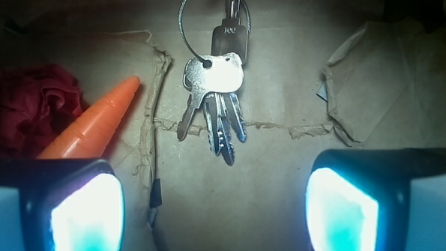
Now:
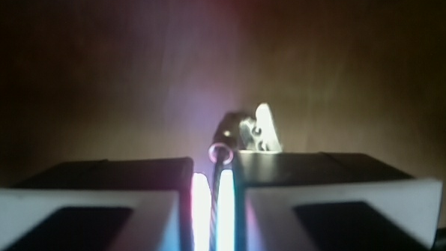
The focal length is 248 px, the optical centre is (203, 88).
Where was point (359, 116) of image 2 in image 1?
[272, 5]
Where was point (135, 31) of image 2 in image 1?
out of view
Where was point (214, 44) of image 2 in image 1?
out of view
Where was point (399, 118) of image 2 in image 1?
[296, 4]
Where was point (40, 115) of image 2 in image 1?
[121, 15]
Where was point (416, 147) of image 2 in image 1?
[307, 20]
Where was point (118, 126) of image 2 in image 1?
[155, 17]
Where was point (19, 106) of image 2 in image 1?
[112, 12]
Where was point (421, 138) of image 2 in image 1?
[311, 15]
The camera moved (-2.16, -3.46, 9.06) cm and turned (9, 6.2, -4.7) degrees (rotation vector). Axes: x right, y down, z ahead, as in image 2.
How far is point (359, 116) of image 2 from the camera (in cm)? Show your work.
Same point in image 1: (272, 5)
Lens distortion: too large to triangulate
Depth ~ 8.0 cm
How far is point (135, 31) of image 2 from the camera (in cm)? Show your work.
Same point in image 1: out of view, so can't triangulate
Depth ~ 6.2 cm
